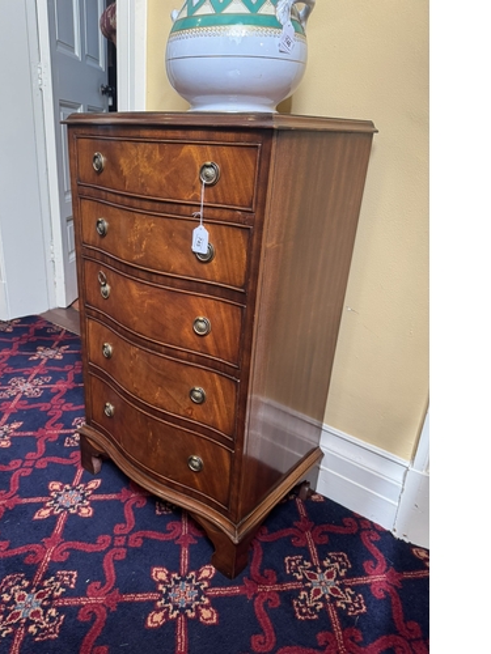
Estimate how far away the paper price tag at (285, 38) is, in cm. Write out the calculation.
Edges: (290, 20), (282, 52)
True size ≈ 6.1 cm
Apparent size = √((290 − 282)² + (52 − 20)²) = 33 px
Focal length ≈ 490 px
Depth = focal length × true size / apparent size = 490 × 6.1 / 33 = 90.6 cm
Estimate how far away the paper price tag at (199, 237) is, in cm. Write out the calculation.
Edges: (201, 224), (199, 254)
True size ≈ 5.7 cm
Apparent size = √((201 − 199)² + (254 − 224)²) = 30 px
Depth = focal length × true size / apparent size = 490 × 5.7 / 30 = 93.1 cm
